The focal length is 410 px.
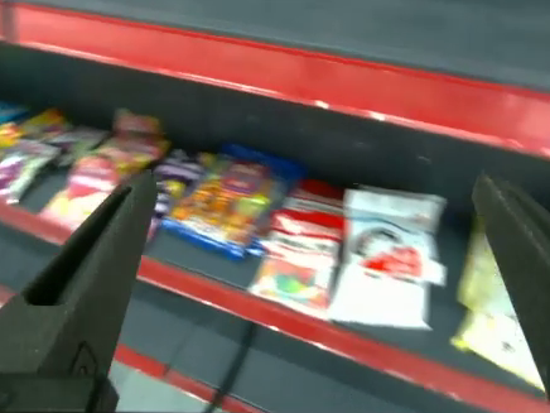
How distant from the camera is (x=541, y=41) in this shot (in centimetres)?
32.6

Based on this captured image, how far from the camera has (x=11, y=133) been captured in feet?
3.089

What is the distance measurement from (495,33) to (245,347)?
0.857 m

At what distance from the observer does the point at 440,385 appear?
576 mm

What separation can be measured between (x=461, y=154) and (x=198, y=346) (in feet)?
2.390

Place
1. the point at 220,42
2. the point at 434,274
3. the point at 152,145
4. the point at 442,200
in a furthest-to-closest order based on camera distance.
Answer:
1. the point at 152,145
2. the point at 442,200
3. the point at 434,274
4. the point at 220,42

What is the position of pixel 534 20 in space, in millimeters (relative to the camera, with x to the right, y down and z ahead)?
(229, -163, 359)

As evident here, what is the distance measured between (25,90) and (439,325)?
1.068 metres

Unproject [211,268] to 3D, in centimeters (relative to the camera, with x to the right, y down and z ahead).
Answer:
(-10.1, 10.1, 67.8)

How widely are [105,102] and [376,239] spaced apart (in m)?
0.678

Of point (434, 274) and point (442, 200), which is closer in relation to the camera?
point (434, 274)

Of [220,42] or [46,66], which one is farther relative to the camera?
[46,66]

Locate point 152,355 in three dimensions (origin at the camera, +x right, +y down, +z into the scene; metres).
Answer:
(-0.293, 0.358, 1.008)

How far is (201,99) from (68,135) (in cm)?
35.9

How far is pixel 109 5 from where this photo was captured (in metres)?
0.384

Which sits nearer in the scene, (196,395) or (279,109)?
(279,109)

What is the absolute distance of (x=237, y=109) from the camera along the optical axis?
31.28 inches

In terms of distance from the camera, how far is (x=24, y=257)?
3.854ft

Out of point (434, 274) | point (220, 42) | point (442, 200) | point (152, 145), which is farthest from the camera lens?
point (152, 145)

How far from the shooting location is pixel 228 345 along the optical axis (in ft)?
3.313

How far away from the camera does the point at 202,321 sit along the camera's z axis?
1051 millimetres

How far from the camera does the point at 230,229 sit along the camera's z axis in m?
0.695

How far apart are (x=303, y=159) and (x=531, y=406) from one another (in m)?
0.522
